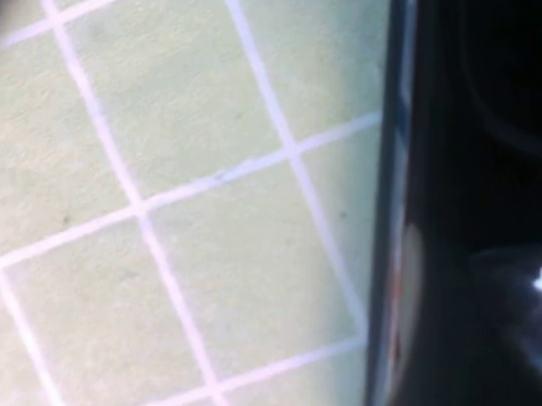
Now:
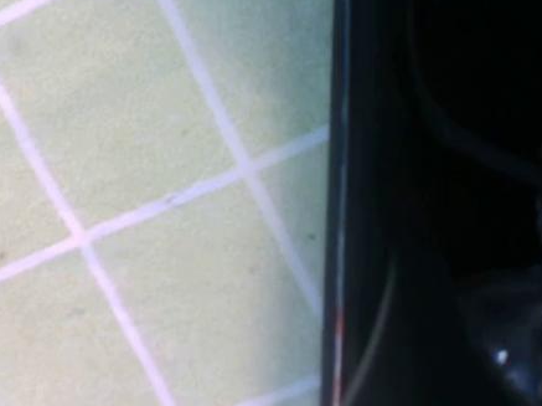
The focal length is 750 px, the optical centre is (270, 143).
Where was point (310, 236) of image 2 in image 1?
[342, 214]
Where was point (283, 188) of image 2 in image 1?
[323, 170]
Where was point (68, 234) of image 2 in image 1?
[127, 203]
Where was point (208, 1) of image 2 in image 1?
[268, 1]
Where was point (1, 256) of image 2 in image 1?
[66, 220]
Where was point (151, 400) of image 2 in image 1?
[191, 360]
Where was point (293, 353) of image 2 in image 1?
[322, 322]
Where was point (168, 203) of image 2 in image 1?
[219, 178]
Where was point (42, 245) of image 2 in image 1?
[103, 211]
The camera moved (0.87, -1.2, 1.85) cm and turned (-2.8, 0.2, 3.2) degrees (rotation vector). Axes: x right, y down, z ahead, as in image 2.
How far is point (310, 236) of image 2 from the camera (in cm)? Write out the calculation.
Same point in image 1: (342, 214)
Lens distortion: small
Without the rotation = (342, 214) rotated by (2.8, -0.2, -3.2) degrees = (342, 173)
Disparity in y = 173 − 236 = -63 px
Pixels from centre = 173 − 143 = 30 px
Depth = (focal length × move down − pixels from centre × move ahead) / disparity = (750 × (-1.2) − 30 × 1.85) / (-63) = (-900 − 55.5) / (-63) = -955.5 / (-63) = 15.2 cm
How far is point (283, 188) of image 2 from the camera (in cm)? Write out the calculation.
Same point in image 1: (323, 170)
Lens distortion: small
Without the rotation = (323, 170) rotated by (2.8, -0.2, -3.2) degrees = (321, 130)
Disparity in y = 130 − 188 = -58 px
Pixels from centre = 130 − 143 = -13 px
Depth = (focal length × move down − pixels from centre × move ahead) / disparity = (750 × (-1.2) − (-13) × 1.85) / (-58) = (-900 − (-24.05)) / (-58) = -875.95 / (-58) = 15.1 cm
